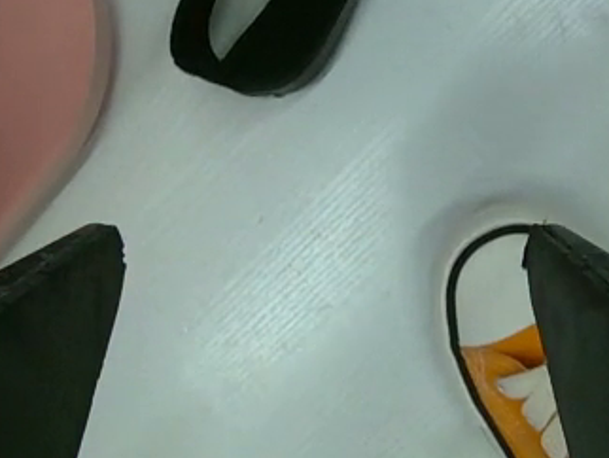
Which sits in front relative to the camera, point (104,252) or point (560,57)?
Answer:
Point (104,252) is closest.
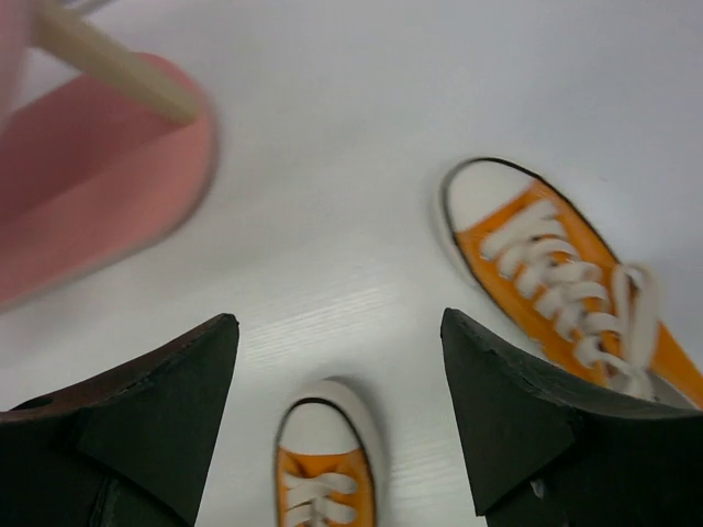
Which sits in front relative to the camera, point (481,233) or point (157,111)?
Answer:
Point (481,233) is closest.
